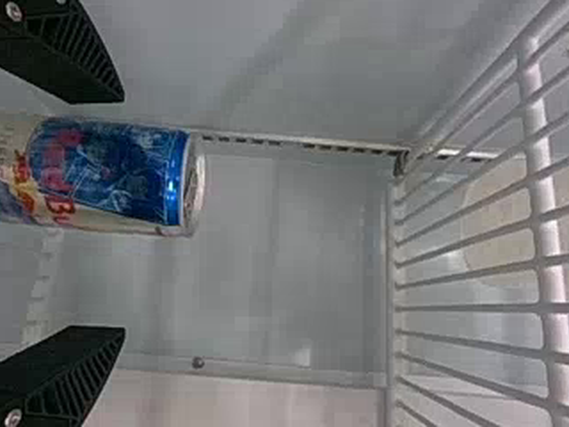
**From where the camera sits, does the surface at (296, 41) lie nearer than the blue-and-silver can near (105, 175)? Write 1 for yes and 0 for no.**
0

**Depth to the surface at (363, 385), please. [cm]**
approximately 31.3 centimeters

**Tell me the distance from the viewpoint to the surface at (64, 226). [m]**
approximately 0.179 meters

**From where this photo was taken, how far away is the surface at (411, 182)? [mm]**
approximately 312 millimeters

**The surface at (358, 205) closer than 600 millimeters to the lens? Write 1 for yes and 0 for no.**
1

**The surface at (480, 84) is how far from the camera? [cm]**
approximately 21.3 centimeters

